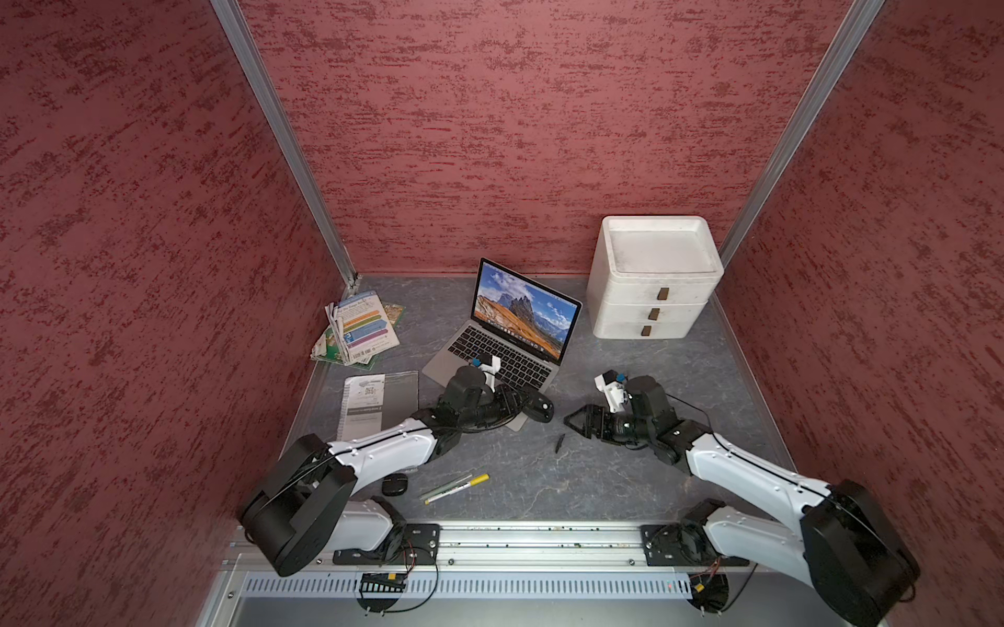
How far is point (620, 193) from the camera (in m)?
1.037
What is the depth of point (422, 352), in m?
1.049
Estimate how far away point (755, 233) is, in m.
1.060
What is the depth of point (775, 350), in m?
0.975
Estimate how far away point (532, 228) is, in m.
1.126
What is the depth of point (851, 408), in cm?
75.6
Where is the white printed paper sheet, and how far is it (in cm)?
(362, 410), 92.0 cm
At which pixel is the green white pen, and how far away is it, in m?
(456, 482), 0.819 m
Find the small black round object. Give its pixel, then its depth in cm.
(394, 484), 81.1 cm
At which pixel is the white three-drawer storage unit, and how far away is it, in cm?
(653, 276), 89.9 cm
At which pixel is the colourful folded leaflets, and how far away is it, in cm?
(361, 327), 107.8 cm
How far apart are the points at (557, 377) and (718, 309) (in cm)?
62.5
